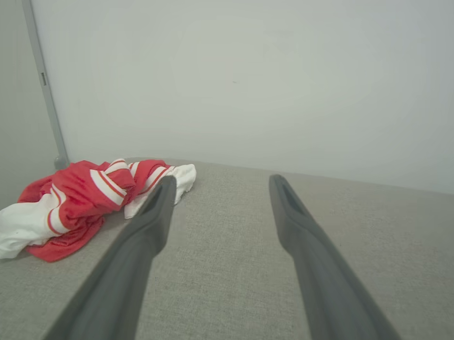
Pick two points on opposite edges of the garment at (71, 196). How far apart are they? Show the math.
True size ~ 9.8 cm
Endpoints: (53, 174), (98, 230)
Size in the image = sqrt((98 - 53)**2 + (230 - 174)**2) = 72 px
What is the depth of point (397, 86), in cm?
56.8
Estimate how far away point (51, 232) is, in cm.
26.1
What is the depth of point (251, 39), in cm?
58.7
